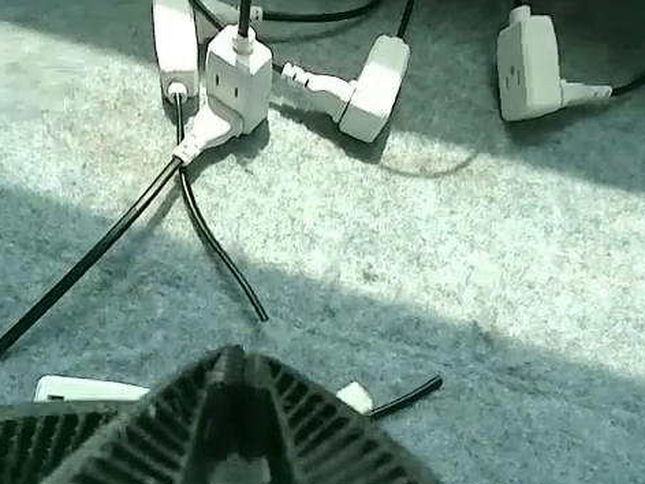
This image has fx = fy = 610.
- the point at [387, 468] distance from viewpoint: 9 centimetres.
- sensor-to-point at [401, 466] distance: 9 centimetres.
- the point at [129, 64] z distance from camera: 27 centimetres.
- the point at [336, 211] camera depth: 25 centimetres.
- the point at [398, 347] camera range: 24 centimetres.
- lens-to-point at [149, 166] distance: 25 centimetres.
